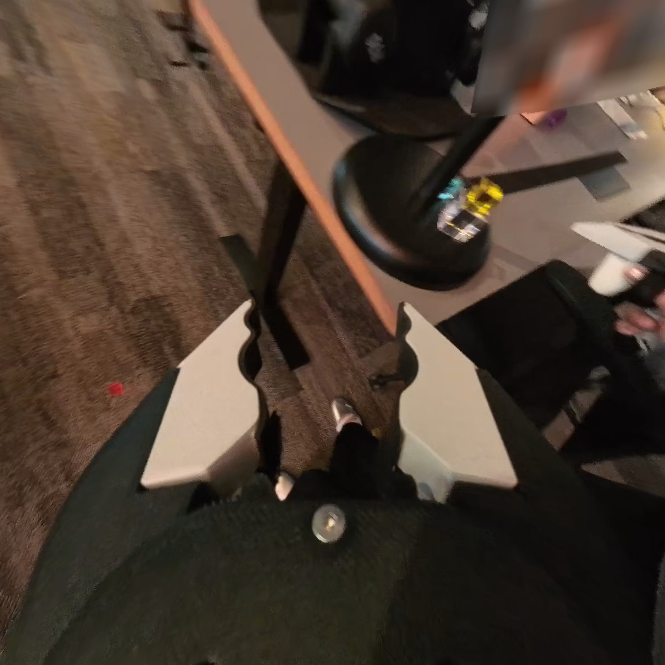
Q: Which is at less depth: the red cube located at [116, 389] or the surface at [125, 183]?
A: Should be the red cube located at [116, 389].
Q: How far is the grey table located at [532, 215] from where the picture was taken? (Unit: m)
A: Roughly 0.521 m from the viewpoint.
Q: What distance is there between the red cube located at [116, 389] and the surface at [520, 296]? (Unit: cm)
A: They're about 106.7 cm apart.
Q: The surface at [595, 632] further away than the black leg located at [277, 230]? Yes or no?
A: No.
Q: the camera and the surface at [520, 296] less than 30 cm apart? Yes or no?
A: No.
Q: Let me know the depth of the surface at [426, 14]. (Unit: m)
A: It's roughly 0.391 m from the lens.
